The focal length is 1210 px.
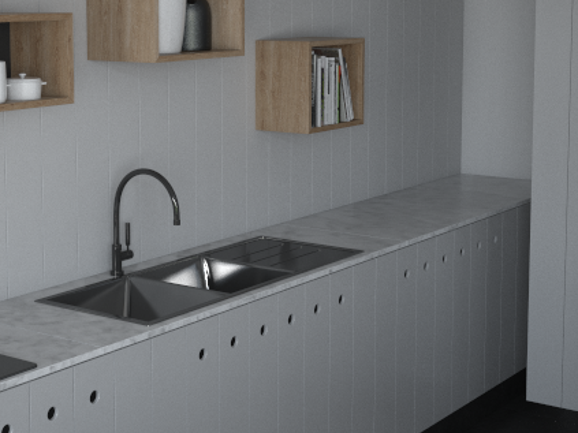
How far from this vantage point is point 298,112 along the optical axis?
177 inches

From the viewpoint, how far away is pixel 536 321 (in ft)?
16.7

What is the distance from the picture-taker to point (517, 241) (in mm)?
5357

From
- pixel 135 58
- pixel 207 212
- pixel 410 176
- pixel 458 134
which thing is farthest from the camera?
pixel 458 134

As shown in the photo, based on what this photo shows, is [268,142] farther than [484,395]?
No

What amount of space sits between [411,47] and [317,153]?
0.90 meters

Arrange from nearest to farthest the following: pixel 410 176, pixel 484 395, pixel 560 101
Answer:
pixel 560 101
pixel 484 395
pixel 410 176

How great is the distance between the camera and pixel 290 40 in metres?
4.54

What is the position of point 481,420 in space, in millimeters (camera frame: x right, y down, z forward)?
(813, 854, 5248)

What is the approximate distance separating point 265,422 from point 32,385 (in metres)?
1.07

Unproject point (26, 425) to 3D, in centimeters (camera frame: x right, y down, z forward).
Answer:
(-64, 51, 297)

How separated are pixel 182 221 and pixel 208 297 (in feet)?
2.05

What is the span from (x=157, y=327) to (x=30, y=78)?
2.56 feet

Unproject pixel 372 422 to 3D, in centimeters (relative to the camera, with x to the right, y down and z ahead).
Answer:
(30, 74, 443)

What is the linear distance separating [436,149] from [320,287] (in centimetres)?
202

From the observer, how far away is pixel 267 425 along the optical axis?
386cm

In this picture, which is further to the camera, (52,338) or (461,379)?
(461,379)

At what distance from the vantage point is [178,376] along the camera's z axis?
3455 mm

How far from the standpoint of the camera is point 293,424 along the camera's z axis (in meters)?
3.99

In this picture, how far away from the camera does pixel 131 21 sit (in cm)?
368

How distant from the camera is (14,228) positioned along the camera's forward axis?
363 cm

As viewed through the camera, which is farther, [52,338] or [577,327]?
[577,327]

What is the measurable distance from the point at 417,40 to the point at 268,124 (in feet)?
4.35
